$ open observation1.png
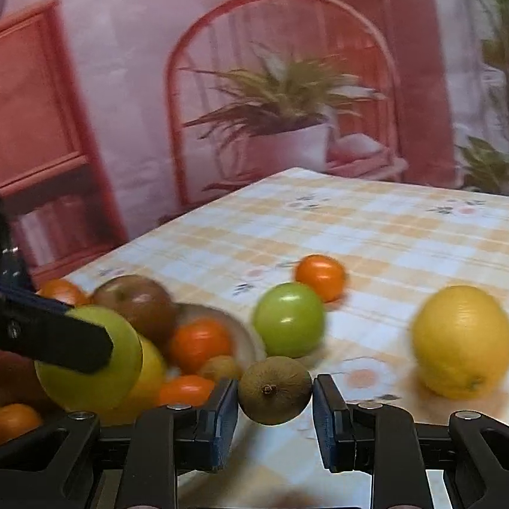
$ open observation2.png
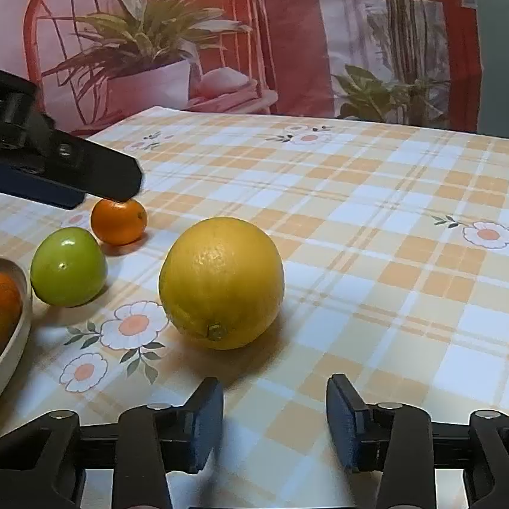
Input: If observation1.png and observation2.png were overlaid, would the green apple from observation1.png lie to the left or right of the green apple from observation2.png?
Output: right
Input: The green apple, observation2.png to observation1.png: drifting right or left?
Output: right
